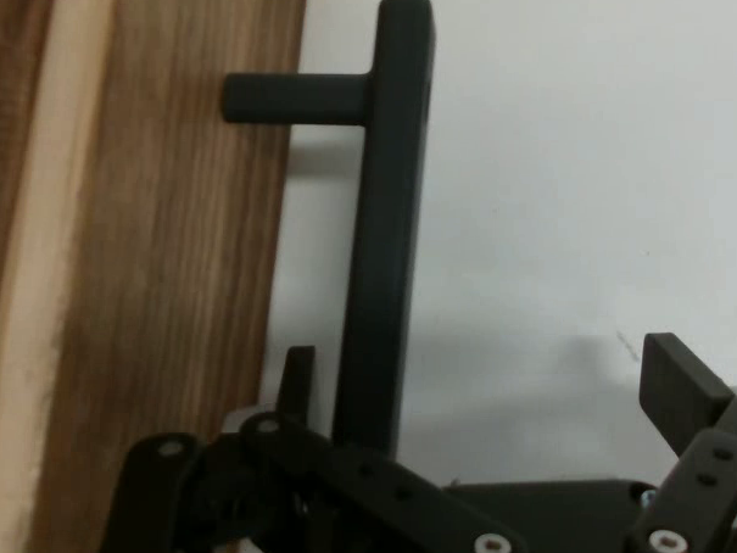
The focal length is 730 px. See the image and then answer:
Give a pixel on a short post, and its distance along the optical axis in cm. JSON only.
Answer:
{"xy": [292, 98], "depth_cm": 18.4}

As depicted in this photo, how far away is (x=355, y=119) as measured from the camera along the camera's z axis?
182 mm

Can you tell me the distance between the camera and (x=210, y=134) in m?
0.185

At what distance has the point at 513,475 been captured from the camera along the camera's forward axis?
222 mm

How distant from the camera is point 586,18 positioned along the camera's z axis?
240 mm

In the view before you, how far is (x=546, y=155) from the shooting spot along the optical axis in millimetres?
236

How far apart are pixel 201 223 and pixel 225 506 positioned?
0.259 feet

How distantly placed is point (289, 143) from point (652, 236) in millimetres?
119

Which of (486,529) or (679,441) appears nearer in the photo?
(486,529)

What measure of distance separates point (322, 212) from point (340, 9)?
7.0 cm

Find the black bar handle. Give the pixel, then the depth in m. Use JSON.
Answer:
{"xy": [381, 228], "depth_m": 0.173}

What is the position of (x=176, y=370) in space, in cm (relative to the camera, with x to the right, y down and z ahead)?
(-4.6, 2.3, 17.8)

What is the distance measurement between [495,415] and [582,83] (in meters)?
0.109

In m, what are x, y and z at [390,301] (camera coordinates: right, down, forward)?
(0.005, 0.006, 0.171)

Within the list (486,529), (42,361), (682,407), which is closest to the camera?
(486,529)

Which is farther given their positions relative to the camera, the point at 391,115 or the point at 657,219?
the point at 657,219

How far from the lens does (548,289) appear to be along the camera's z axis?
0.229 m

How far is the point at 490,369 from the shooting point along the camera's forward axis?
8.99 inches

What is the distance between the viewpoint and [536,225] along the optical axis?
0.763 feet
